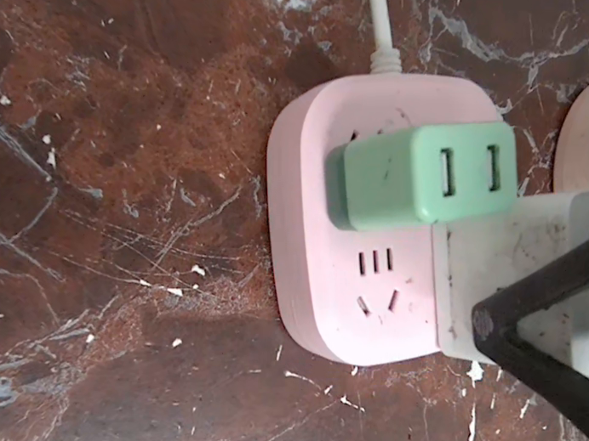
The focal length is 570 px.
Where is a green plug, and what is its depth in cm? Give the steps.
Location: (425, 173)
Edge pixels: (343, 183), (515, 165)
Size in pixels = √((515 − 343)² + (183 − 165)²) = 173 px
Actual size ≈ 5.1 cm
Depth = focal length × actual size / size in pixels = 570 × 5.1 / 173 = 16.8 cm
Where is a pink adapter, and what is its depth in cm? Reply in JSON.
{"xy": [351, 279], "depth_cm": 20.3}
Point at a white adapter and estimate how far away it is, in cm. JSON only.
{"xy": [488, 251], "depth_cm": 19.9}
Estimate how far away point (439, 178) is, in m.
0.161
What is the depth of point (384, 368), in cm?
25.2
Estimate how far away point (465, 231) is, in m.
0.205
